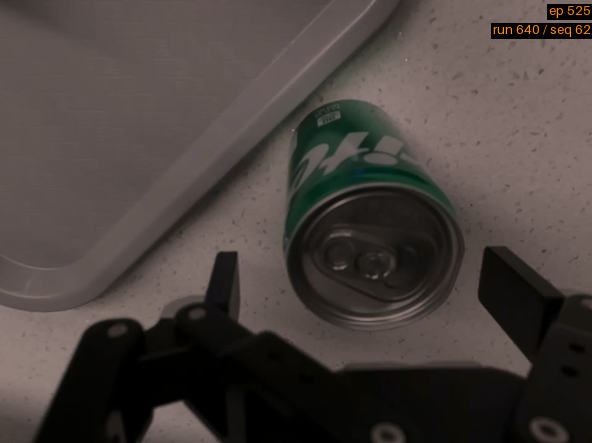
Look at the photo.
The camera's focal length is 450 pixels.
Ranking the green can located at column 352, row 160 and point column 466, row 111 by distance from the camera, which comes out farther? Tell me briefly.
That would be point column 466, row 111.
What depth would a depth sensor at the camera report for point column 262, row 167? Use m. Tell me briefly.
I'd say 0.235 meters.
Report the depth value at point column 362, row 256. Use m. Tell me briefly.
The depth is 0.143 meters.
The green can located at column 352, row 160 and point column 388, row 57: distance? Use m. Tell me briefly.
roughly 0.093 meters
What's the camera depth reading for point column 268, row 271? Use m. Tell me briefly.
That's 0.265 meters.
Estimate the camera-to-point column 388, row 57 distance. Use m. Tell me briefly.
The depth is 0.212 meters.
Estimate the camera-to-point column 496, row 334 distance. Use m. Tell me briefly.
0.289 meters, roughly.
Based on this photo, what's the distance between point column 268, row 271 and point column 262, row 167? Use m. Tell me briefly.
Estimated: 0.065 meters.
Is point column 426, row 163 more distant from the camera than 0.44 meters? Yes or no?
No
